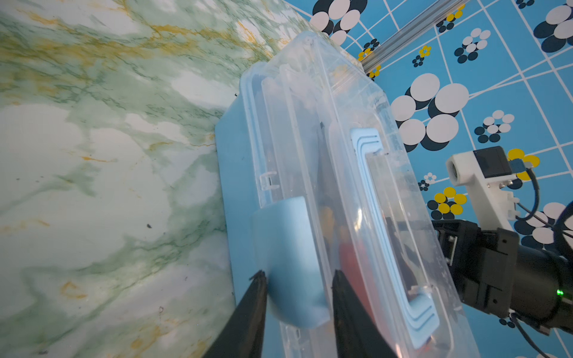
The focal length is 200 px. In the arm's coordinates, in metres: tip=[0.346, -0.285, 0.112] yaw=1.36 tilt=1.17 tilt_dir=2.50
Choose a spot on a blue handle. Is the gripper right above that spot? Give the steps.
Blue handle: at (418, 311)
Going straight down, the gripper lands at: (297, 281)
Offset right in the image ≈ 0.074 m
Offset up in the image ≈ -0.014 m
Image right, in the arm's axes = (cos(yaw), sin(yaw)) = (cos(1.36), sin(1.36)) = (0.209, 0.978)
Image up, in the arm's axes = (-sin(yaw), cos(yaw)) = (-0.978, 0.209)
Move = offset right × image right + offset up × image up = 0.074 × (0.209, 0.978) + (-0.014) × (-0.978, 0.209) = (0.029, 0.069) m
Goal = tip + move = (0.346, -0.285) + (0.029, 0.069) = (0.375, -0.216) m
Distance to move = √(0.029² + 0.069²) = 0.075 m
Lined up (within 0.02 m)? 0.075 ≥ 0.02, so no
